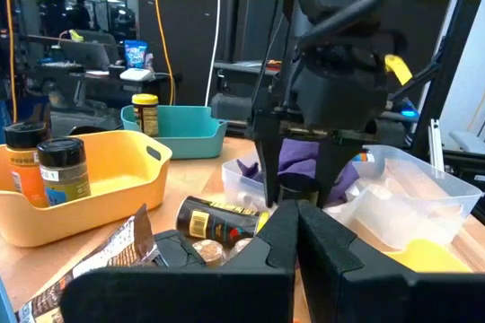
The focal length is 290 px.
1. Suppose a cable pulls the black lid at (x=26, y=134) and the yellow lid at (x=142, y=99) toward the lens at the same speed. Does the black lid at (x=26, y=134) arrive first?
yes
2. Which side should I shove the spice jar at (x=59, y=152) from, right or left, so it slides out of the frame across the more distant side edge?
left
